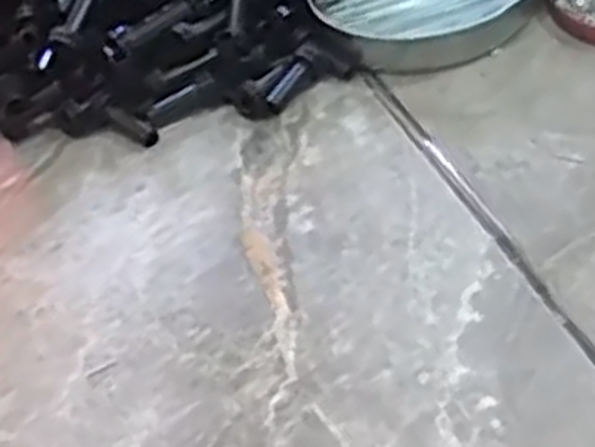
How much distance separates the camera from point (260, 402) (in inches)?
16.36

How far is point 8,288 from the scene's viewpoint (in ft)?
1.523

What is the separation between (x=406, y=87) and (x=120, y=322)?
0.190 m

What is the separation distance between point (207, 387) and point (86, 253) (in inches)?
3.81

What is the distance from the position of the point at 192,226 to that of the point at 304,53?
11.5 centimetres

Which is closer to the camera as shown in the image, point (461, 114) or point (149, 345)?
point (149, 345)

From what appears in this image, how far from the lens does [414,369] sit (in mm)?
417

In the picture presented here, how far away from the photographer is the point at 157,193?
49.5cm

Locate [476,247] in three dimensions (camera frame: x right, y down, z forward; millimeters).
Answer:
(80, 11, 451)

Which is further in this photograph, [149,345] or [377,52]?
[377,52]

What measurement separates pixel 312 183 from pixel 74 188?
0.117 metres

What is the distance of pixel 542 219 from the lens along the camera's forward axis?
17.97 inches

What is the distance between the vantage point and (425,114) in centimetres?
50.9

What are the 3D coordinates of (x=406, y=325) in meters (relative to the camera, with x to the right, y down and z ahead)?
(0.046, 0.043, 0.431)

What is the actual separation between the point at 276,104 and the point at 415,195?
0.092 m

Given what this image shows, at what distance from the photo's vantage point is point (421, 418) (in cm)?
40.2

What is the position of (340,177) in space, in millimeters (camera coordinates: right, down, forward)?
(21, -22, 487)

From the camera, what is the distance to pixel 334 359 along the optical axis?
42.5 centimetres

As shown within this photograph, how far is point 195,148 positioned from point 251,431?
0.162 metres

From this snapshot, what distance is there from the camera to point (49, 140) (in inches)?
20.80

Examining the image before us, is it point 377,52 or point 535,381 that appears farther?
point 377,52
